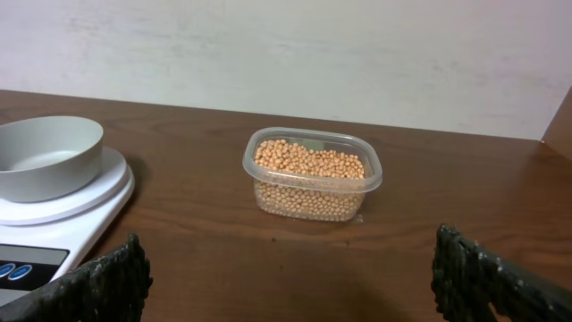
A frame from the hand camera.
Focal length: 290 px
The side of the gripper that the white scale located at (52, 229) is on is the left.
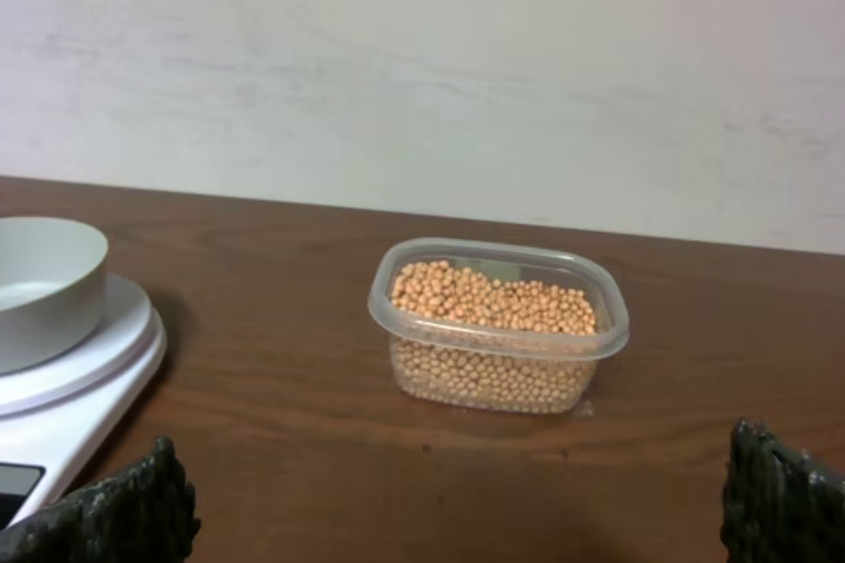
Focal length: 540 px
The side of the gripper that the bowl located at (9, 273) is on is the left.
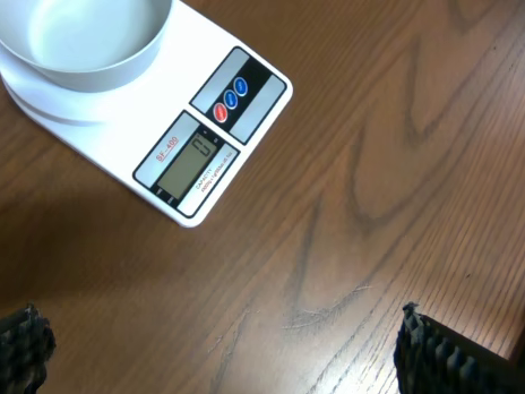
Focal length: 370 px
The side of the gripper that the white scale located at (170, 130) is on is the left.
